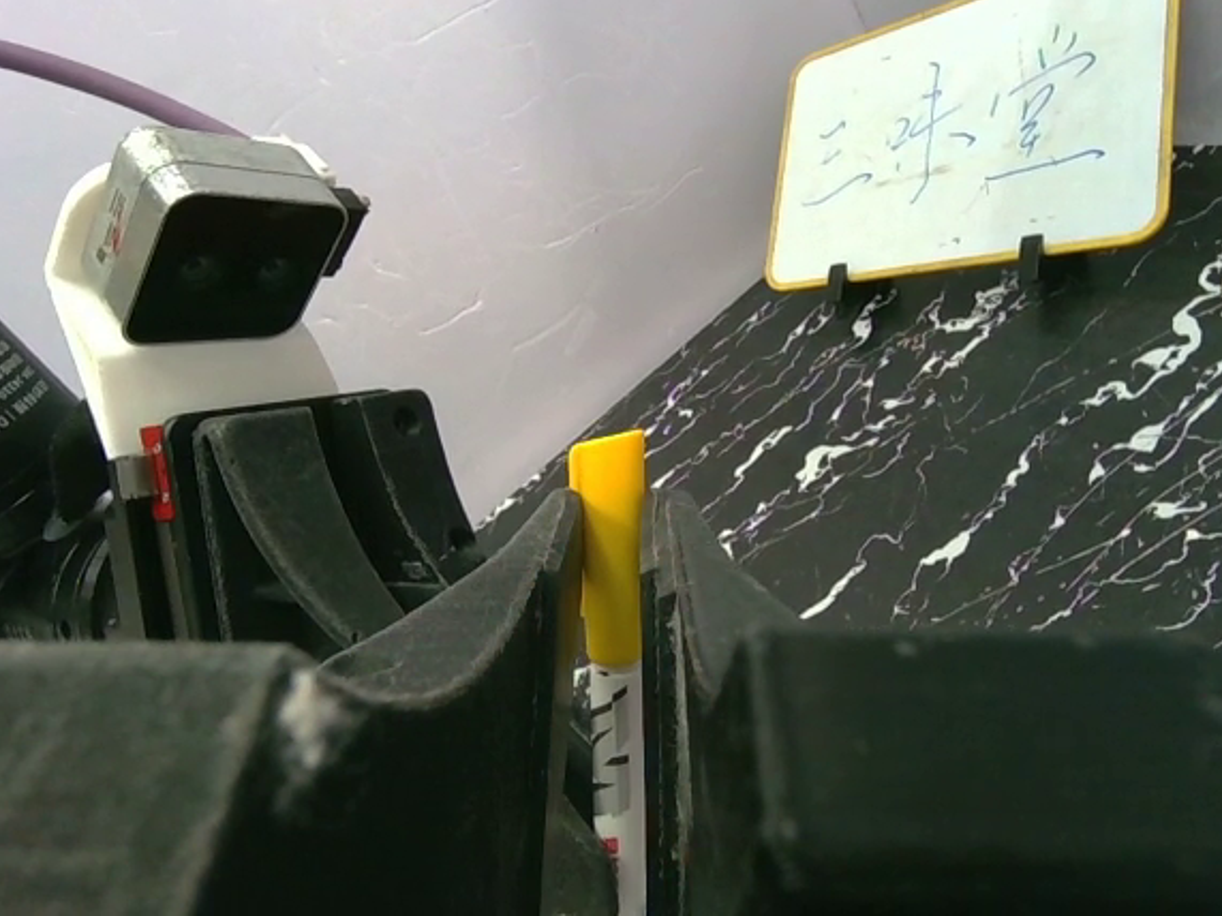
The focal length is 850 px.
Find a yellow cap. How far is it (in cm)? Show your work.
Pixel: (604, 465)
Edge pixels: (607, 437), (607, 664)
Apparent size = 664 - 437 = 227 px
Physical size: about 4.0 cm
Distance from the camera = focal length * physical size / apparent size = 850 * 4.0 / 227 = 15.0 cm
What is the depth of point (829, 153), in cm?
67.6
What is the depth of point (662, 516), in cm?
12.4
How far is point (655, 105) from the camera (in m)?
0.730
